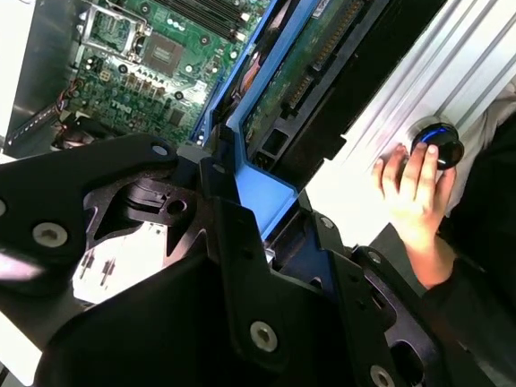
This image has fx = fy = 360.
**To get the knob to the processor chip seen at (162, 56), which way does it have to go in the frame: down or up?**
up

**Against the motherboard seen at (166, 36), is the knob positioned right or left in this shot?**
right

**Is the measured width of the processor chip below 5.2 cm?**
yes

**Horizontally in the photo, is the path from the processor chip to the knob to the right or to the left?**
right

